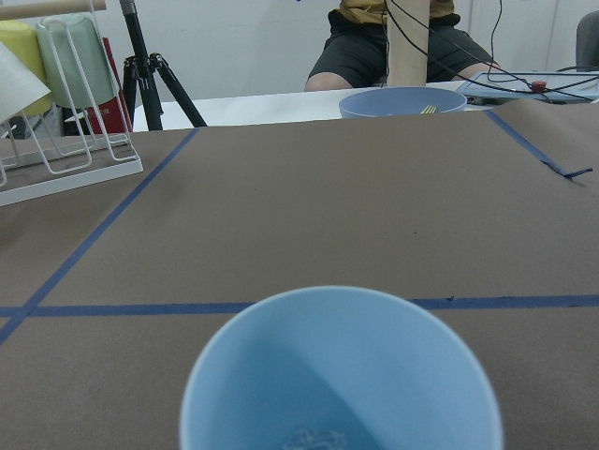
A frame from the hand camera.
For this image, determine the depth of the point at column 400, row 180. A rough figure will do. The camera is 41 centimetres from the point at column 400, row 180.
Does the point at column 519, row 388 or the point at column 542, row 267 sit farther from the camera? The point at column 542, row 267 is farther.
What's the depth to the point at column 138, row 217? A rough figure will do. That's 39 centimetres.
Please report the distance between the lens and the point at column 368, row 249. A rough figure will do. 31 centimetres from the camera.
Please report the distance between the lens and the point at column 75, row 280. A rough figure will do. The depth is 31 centimetres.
